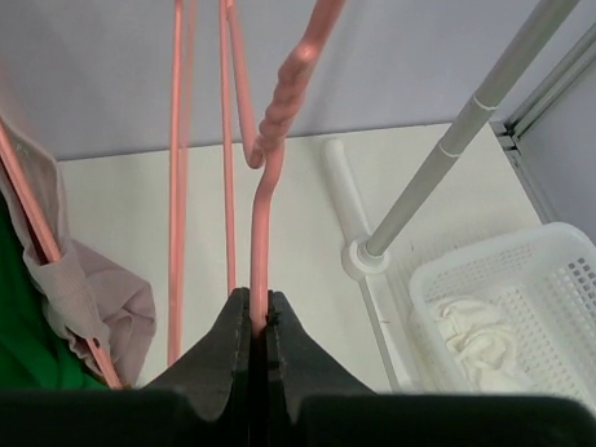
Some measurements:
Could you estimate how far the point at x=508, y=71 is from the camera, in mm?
roughly 368mm
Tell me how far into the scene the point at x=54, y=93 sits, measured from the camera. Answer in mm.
roughly 546mm
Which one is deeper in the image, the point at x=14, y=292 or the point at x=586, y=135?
the point at x=586, y=135
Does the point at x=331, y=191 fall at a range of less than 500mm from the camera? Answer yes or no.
no
